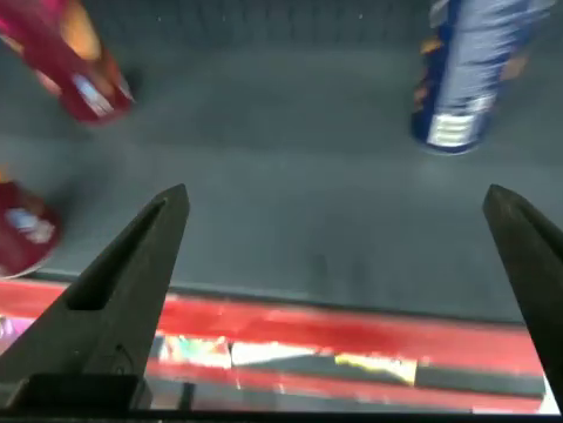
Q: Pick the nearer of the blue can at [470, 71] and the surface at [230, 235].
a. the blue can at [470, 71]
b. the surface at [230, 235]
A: a.
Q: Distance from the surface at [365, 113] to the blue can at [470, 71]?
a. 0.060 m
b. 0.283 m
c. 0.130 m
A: c.
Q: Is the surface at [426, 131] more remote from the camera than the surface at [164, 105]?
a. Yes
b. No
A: b.
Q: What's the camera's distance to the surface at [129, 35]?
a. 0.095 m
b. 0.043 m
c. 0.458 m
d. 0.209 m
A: c.
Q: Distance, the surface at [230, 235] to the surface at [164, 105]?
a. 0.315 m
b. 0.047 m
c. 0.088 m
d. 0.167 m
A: d.
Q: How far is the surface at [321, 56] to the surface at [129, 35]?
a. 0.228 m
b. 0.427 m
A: a.
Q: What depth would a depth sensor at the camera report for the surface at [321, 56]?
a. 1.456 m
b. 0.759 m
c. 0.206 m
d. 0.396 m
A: d.
